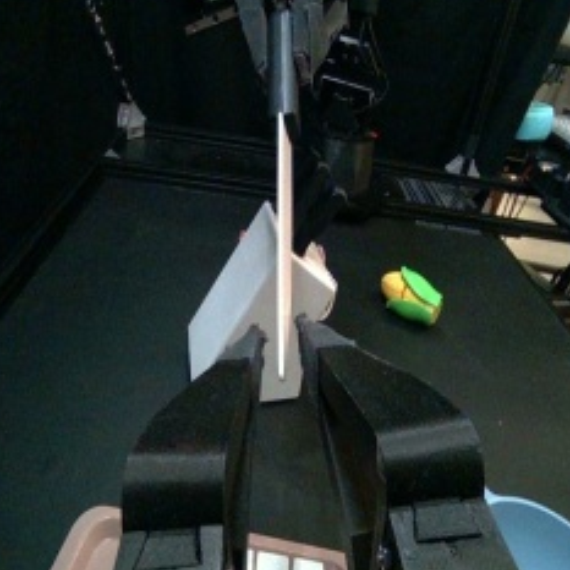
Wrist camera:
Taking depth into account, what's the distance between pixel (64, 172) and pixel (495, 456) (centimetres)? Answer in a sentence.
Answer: distance from pixel (64, 172) to pixel (495, 456) is roughly 56.9cm
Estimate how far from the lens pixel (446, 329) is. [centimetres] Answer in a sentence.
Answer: The distance from the camera to pixel (446, 329) is 47.8cm.
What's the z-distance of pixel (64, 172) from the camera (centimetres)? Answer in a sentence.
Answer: Seen from the camera, pixel (64, 172) lies at a depth of 51.0cm.
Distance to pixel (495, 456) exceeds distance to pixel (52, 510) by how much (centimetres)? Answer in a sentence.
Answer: The extra depth of pixel (495, 456) over pixel (52, 510) is 9.2cm.
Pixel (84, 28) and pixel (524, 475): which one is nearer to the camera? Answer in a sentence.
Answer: When pixel (84, 28) and pixel (524, 475) are compared by distance to the camera, the closer is pixel (524, 475).
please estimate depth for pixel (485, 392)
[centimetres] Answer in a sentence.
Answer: From where the picture was taken, pixel (485, 392) is about 41.6cm away.
